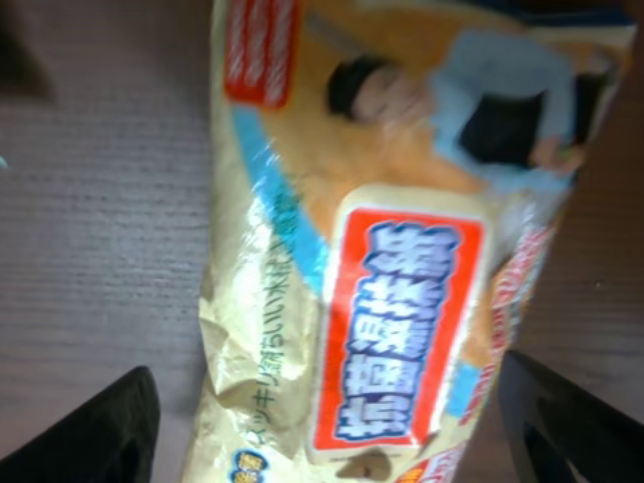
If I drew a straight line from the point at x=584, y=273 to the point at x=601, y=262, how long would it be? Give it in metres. 0.009 metres
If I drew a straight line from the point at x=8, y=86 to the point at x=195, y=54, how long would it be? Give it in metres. 0.057 metres
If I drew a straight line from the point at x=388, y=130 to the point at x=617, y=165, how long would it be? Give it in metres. 0.123 metres
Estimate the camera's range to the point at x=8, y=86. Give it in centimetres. 12.8 centimetres
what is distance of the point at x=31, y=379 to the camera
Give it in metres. 0.174 metres
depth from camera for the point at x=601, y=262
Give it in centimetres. 19.3 centimetres
